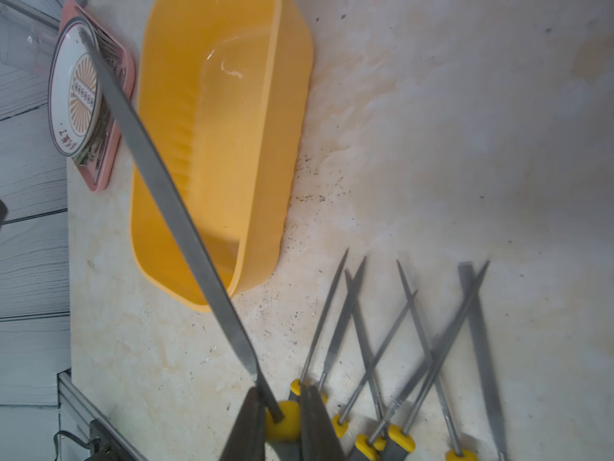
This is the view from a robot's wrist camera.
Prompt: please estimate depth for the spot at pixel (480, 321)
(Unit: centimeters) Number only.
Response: 16.6

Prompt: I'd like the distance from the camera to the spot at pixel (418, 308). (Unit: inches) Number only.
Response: 7.2

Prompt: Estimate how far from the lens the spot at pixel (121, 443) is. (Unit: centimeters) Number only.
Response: 39.8

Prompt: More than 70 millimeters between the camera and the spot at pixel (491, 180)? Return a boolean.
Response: true

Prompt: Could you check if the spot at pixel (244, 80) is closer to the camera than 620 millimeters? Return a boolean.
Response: true

